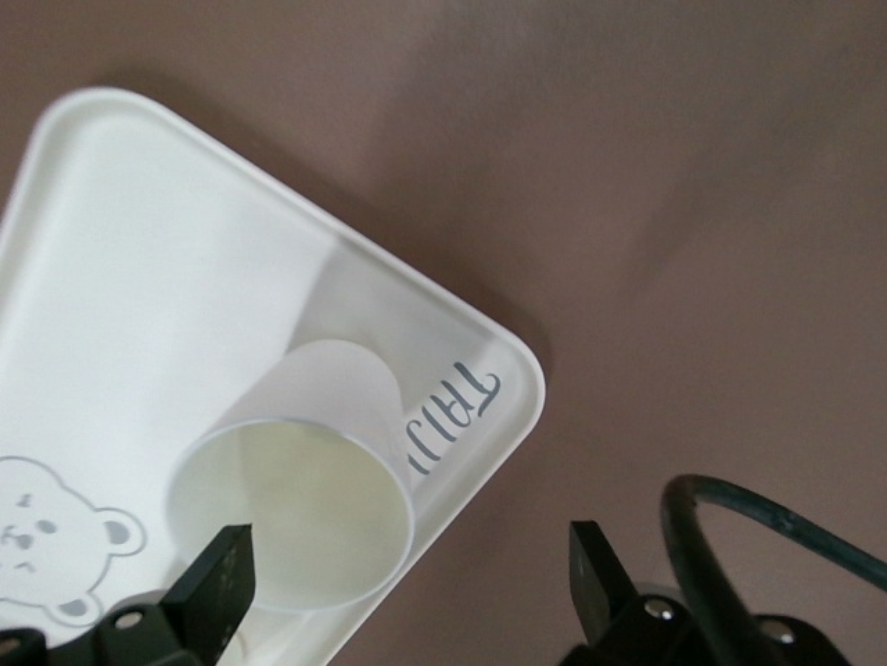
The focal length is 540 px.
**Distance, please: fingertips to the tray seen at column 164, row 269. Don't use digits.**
six inches

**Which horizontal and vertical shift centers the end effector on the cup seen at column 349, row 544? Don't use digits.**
left one inch, down one inch

